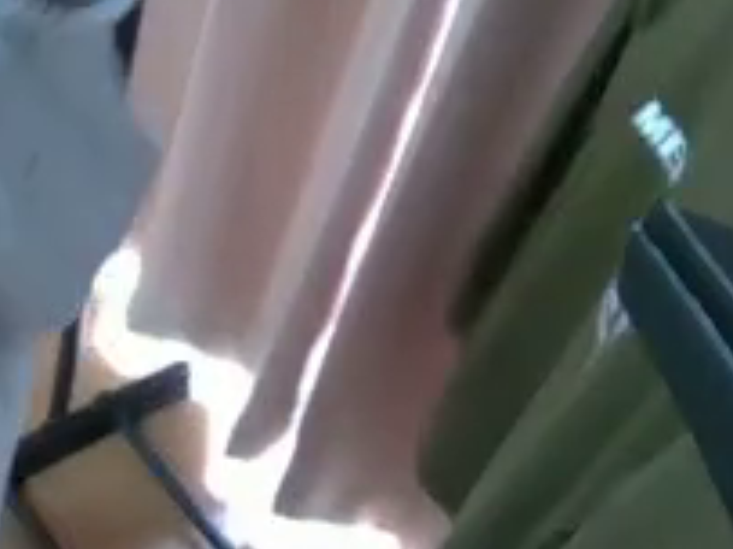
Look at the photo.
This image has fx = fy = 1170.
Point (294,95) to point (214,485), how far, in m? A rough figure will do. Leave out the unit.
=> 0.47
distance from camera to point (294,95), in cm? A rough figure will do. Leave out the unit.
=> 96
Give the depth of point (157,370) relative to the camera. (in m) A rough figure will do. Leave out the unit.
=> 1.30
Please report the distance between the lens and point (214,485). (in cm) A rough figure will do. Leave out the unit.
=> 124
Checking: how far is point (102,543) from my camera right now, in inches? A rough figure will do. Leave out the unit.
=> 46
